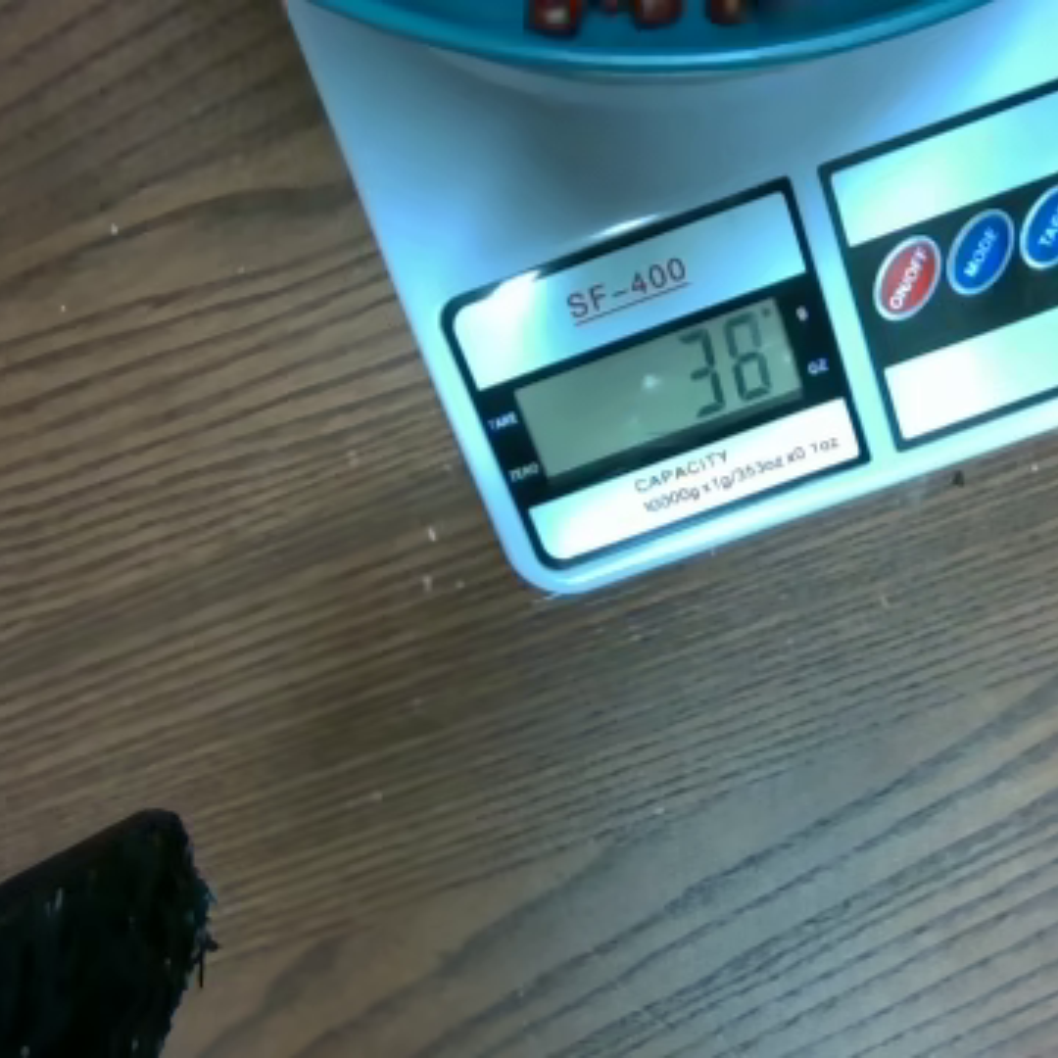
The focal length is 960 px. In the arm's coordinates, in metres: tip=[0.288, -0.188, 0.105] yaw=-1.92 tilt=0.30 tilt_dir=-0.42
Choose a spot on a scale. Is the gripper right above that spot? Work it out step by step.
Scale: pixel (1050, 336)
Where the gripper would land: (651, 604)
Offset right in the image ≈ 0.076 m
Offset up in the image ≈ 0.057 m
Image right, in the arm's axes = (cos(yaw), sin(yaw)) = (cos(-1.92), sin(-1.92)) = (-0.342, -0.940)
Image up, in the arm's axes = (-sin(yaw), cos(yaw)) = (0.940, -0.342)
Move = offset right × image right + offset up × image up = 0.076 × (-0.342, -0.940) + 0.057 × (0.940, -0.342) = (0.028, -0.091) m
New position = tip + move = (0.288, -0.188) + (0.028, -0.091) = (0.316, -0.279) m
Length of the move = √(0.028² + (-0.091)²) = 0.095 m
Lined up (within 0.02 m)? 0.095 ≥ 0.02, so no
